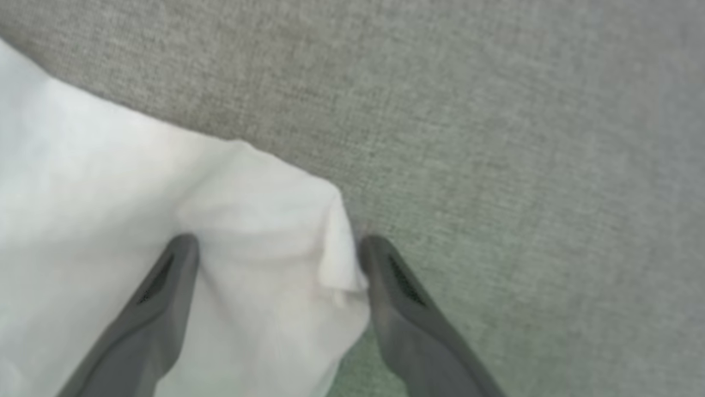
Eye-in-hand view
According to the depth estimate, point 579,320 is 12 cm from the camera.
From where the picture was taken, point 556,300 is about 11 cm away.
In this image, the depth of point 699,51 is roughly 12 cm.
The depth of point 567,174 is 11 cm.
